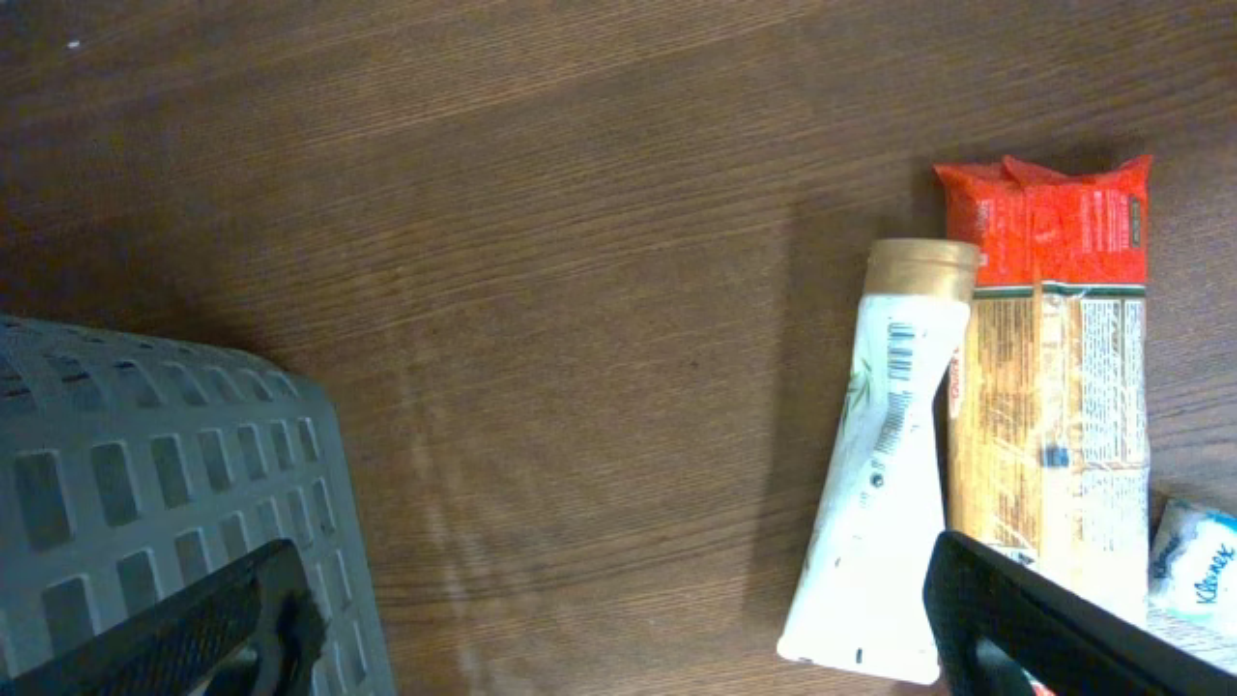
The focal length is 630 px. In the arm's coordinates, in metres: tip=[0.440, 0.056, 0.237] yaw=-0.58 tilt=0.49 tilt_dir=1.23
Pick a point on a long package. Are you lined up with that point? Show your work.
Long package: at (1050, 457)
Where the gripper would land: (677, 423)
Gap right in the picture ≈ 0.173 m
Gap up in the picture ≈ -0.010 m
Picture right, in the arm's axes = (cos(yaw), sin(yaw)) = (cos(-0.58), sin(-0.58)) = (0.836, -0.548)
Picture up, in the arm's axes = (-sin(yaw), cos(yaw)) = (0.548, 0.836)
Move = gap right × picture right + gap up × picture up = 0.173 × (0.836, -0.548) + (-0.010) × (0.548, 0.836) = (0.139, -0.103) m
Target = tip + move = (0.440, 0.056) + (0.139, -0.103) = (0.579, -0.047) m
Distance to move = √(0.139² + (-0.103)²) = 0.173 m
Lined up (within 0.02 m)? 0.173 ≥ 0.02, so no
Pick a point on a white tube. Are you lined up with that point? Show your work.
White tube: at (857, 621)
Where the gripper would land: (677, 423)
Gap right in the picture ≈ 0.090 m
Gap up in the picture ≈ -0.094 m
Picture right, in the arm's axes = (cos(yaw), sin(yaw)) = (cos(-0.58), sin(-0.58)) = (0.836, -0.548)
Picture up, in the arm's axes = (-sin(yaw), cos(yaw)) = (0.548, 0.836)
Move = gap right × picture right + gap up × picture up = 0.090 × (0.836, -0.548) + (-0.094) × (0.548, 0.836) = (0.024, -0.128) m
Target = tip + move = (0.440, 0.056) + (0.024, -0.128) = (0.464, -0.072) m
Distance to move = √(0.024² + (-0.128)²) = 0.130 m
Lined up (within 0.02 m)? 0.130 ≥ 0.02, so no
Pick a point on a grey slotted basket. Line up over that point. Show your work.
Grey slotted basket: at (174, 464)
Where the gripper would land: (677, 423)
Gap right in the picture ≈ -0.172 m
Gap up in the picture ≈ -0.006 m
Picture right, in the arm's axes = (cos(yaw), sin(yaw)) = (cos(-0.58), sin(-0.58)) = (0.836, -0.548)
Picture up, in the arm's axes = (-sin(yaw), cos(yaw)) = (0.548, 0.836)
Move = gap right × picture right + gap up × picture up = -0.172 × (0.836, -0.548) + (-0.006) × (0.548, 0.836) = (-0.147, 0.089) m
Target = tip + move = (0.440, 0.056) + (-0.147, 0.089) = (0.293, 0.145) m
Distance to move = √((-0.147)² + 0.089²) = 0.172 m
Lined up before the move (within 0.02 m)? 0.172 ≥ 0.02, so no
